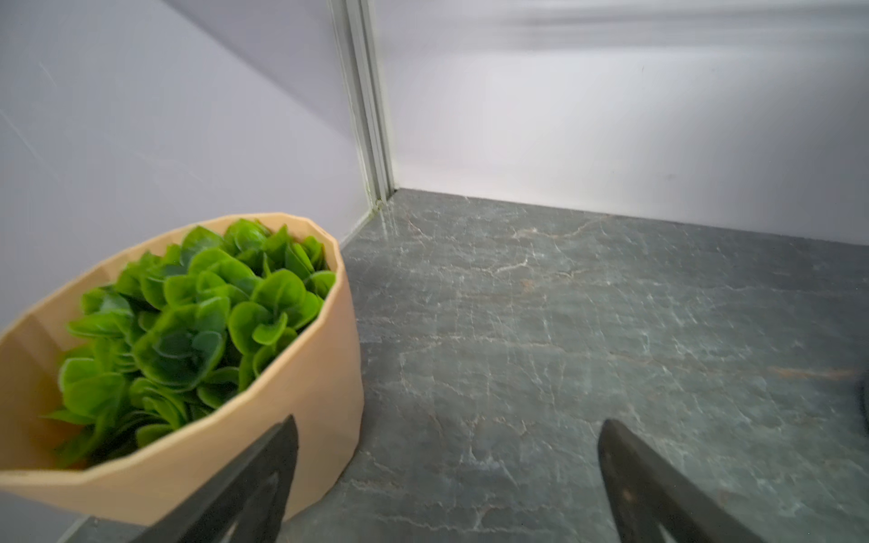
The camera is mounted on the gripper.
In your own frame, how far and which ways do you need to move to touch the green plant @ column 200, row 311? [centimetres]
10.1 to the left; 1.4 up; 4.8 forward
To get my fingers lined up with the plant pot @ column 309, row 385, which way and how far do I move sideways? [centimetres]
5.2 to the left
What's the camera depth reading for the plant pot @ column 309, row 385? [centimetres]
12.5
